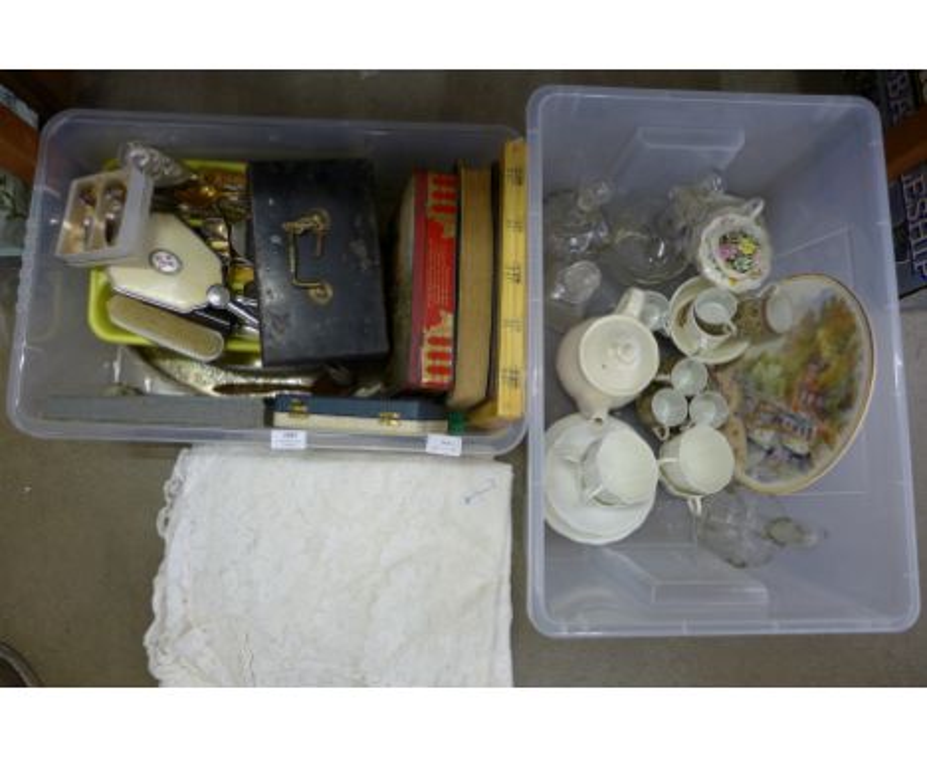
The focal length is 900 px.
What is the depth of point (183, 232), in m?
1.069
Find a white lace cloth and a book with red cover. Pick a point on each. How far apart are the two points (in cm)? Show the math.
White lace cloth: pixel (331, 569), depth ≈ 110.8 cm
Book with red cover: pixel (424, 284), depth ≈ 101.2 cm
Gap across the image ≈ 36.1 cm
Depth gap = 110.8 − 101.2 = 9.6 cm
Distance = √(gap across the image² + depth gap²) = √(36.1² + 9.6²) = 37.4 cm
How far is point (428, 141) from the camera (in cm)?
110.4
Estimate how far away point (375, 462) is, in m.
1.120
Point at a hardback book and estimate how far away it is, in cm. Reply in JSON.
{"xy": [474, 288], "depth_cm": 101.6}
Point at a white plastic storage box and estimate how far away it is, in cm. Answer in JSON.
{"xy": [809, 238], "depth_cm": 113.1}
